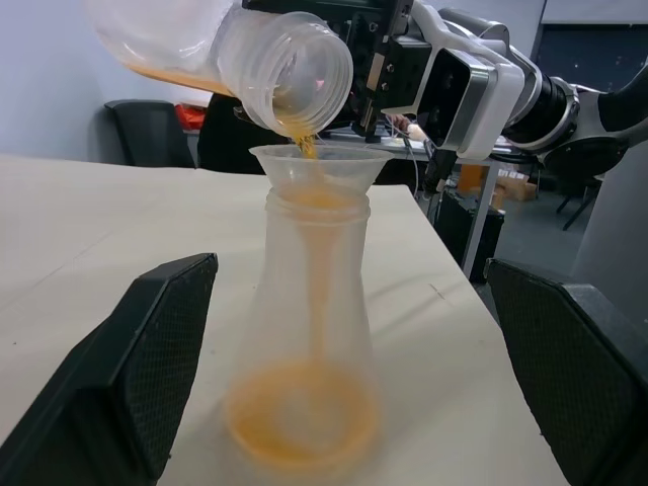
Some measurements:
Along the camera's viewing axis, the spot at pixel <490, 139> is 8 in out.
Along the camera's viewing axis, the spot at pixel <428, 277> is 17 in out.
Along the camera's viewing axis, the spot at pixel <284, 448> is 8 in out.
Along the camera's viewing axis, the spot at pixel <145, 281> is 3 in out.
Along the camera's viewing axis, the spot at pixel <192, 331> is 3 in out.
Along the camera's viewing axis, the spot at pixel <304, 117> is 7 in out.
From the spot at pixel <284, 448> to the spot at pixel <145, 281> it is 7 in.
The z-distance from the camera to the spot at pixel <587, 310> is 3 in.
